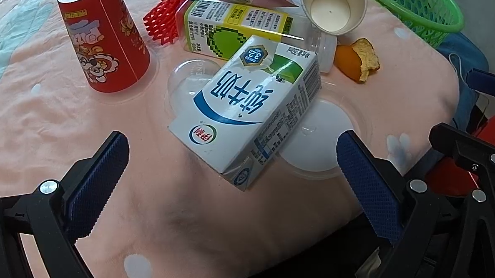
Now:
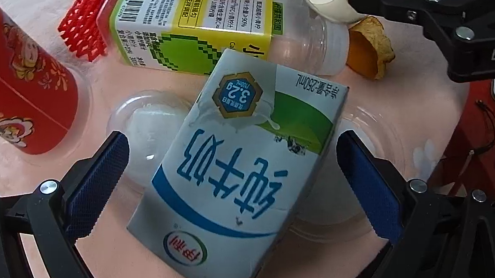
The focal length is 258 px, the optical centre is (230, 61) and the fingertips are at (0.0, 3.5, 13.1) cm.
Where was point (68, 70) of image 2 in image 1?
[146, 46]
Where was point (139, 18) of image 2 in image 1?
[204, 15]
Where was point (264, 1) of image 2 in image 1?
[281, 15]
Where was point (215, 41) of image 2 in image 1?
[248, 33]
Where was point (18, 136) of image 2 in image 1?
[104, 70]
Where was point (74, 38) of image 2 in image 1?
[153, 27]
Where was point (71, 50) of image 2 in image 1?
[150, 34]
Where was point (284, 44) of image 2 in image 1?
[289, 40]
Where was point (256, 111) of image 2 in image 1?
[262, 63]
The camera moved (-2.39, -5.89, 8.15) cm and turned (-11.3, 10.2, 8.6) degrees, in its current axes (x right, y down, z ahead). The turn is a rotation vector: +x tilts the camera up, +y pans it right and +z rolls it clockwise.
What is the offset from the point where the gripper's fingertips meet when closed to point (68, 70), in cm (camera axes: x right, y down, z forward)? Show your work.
Match in image 1: (146, 46)
Lens distortion: large, but it mostly cancels out here
With the camera's turn undone = (146, 46) rotated by (11.3, -10.2, -8.6) degrees = (83, 8)
Shift in y = 8 - 70 = -62 px
Pixels from centre = 8 - 61 = -53 px
Depth = (focal length · move down - pixels from centre · move ahead) / shift = (258 · (-5.89) - (-53) · 8.15) / (-62) = (-1519.62 - (-431.95)) / (-62) = -1087.67 / (-62) = 17.5 cm
Right of the camera ≈ -12.9 cm
Down from the camera ≈ 0.7 cm
Offset = (right, down, depth) - fingertips = (-12.9, 0.7, 17.5) - (0.0, 3.5, 13.1) = (-12.9, -2.8, 4.4) cm
Between the fingers? no
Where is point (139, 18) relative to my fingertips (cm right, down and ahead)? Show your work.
Match in image 1: (204, 15)
Lens distortion: small
With the camera's turn undone = (204, 15) rotated by (11.3, -10.2, -8.6) degrees = (142, -34)
Shift in y = -34 - 18 = -52 px
Pixels from centre = -34 - 61 = -95 px
Depth = (focal length · move down - pixels from centre · move ahead) / shift = (258 · (-5.89) - (-95) · 8.15) / (-52) = (-1519.62 - (-774.25)) / (-52) = -745.37 / (-52) = 14.3 cm
Right of the camera ≈ -5.3 cm
Down from the camera ≈ -2.5 cm
Offset = (right, down, depth) - fingertips = (-5.3, -2.5, 14.3) - (0.0, 3.5, 13.1) = (-5.3, -6.0, 1.2) cm
Between the fingers? no
